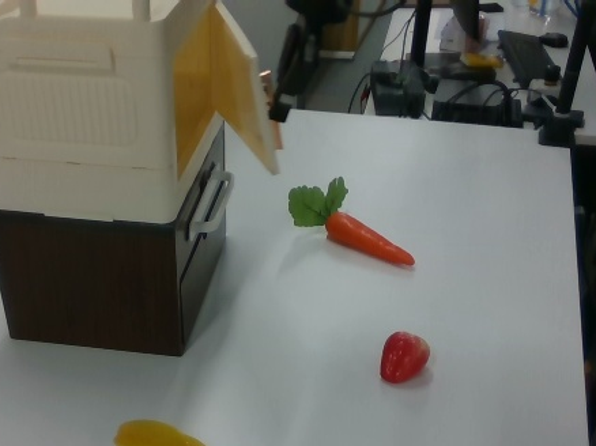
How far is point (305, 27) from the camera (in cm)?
93.6
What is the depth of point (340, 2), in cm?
92.1
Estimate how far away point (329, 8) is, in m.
0.92
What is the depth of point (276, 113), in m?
1.01
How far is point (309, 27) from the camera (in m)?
0.93
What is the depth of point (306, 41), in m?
0.94
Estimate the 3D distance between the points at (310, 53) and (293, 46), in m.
0.04
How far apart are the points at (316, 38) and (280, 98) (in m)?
0.09
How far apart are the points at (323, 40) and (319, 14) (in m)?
0.04
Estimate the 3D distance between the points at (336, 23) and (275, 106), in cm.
12.1
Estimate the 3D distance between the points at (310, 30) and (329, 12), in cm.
2.7
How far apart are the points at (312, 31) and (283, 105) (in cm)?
9.6
